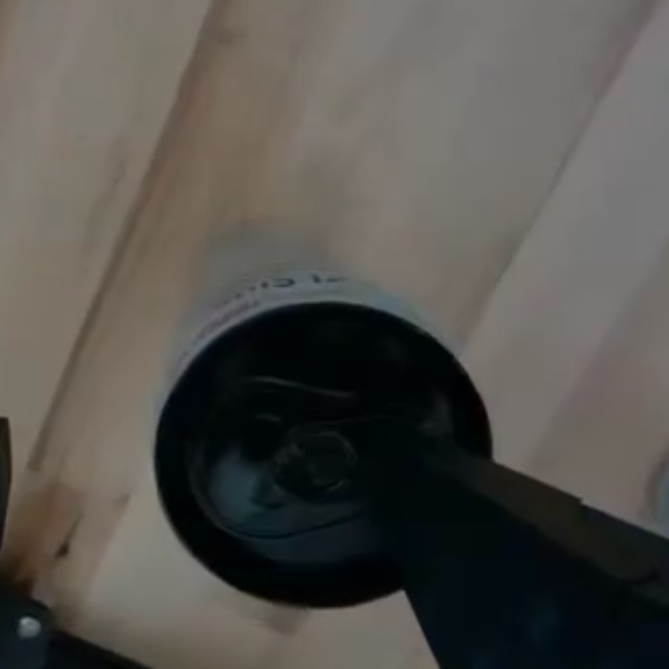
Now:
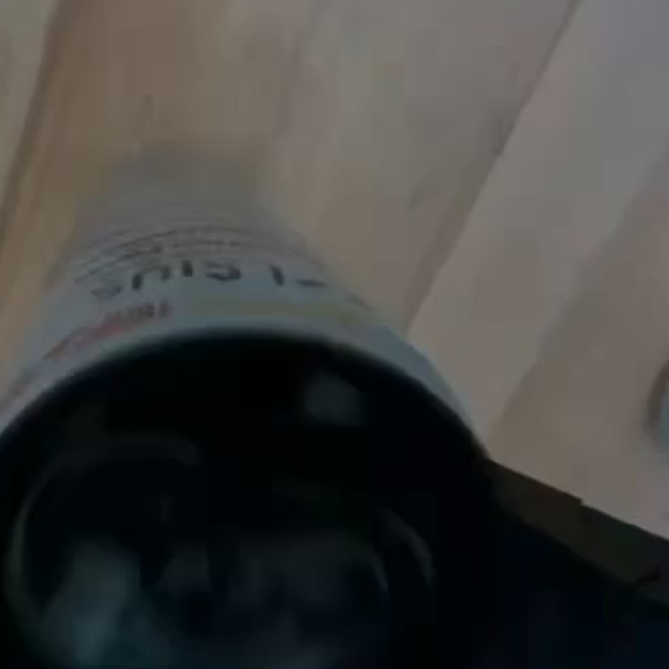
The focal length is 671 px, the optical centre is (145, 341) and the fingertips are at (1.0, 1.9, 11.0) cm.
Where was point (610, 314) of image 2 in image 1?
[610, 406]
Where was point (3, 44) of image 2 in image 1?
[120, 148]
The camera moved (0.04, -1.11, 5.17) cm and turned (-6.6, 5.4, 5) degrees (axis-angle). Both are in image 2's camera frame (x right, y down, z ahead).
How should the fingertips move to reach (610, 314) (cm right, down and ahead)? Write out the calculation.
Same point in image 1: (610, 406)
Lens distortion: small
With the camera's turn undone = (610, 406) rotated by (6.6, -5.4, -5) degrees = (522, 291)
Parallax in x = 522 - 610 = -88 px
Pixels from centre = 522 - 145 = 377 px
Depth = (focal length * move right - pixels from centre * move ahead) / parallax = (671 * 0.04 - 377 * 5.17) / (-88) = (26.84 - 1949.09) / (-88) = -1922.25 / (-88) = 21.8 cm
Right of the camera ~ 15.3 cm
Down from the camera ~ -0.9 cm
Offset = (right, down, depth) - fingertips = (15.3, -0.9, 21.8) - (1.0, 1.9, 11.0) = (14.3, -2.8, 10.8) cm
Between the fingers? no
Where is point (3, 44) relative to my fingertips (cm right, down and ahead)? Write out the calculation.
Same point in image 1: (120, 148)
Lens distortion: small
With the camera's turn undone = (120, 148) rotated by (6.6, -5.4, -5) degrees = (33, 65)
Parallax in x = 33 - 3 = 30 px
Pixels from centre = 33 - 145 = -112 px
Depth = (focal length * move right - pixels from centre * move ahead) / parallax = (671 * 0.04 - (-112) * 5.17) / 30 = (26.84 - (-579.04)) / 30 = 605.88 / 30 = 20.2 cm
Right of the camera = (x - centre x) * depth / focal length = (3 - 145) * 20.2 / 671 = -4.3 cm
Down from the camera = (y - centre y) * depth / focal length = (44 - 341) * 20.2 / 671 = -8.9 cm
Offset = (right, down, depth) - fingertips = (-4.3, -8.9, 20.2) - (1.0, 1.9, 11.0) = (-5.3, -10.8, 9.2) cm
Between the fingers? no
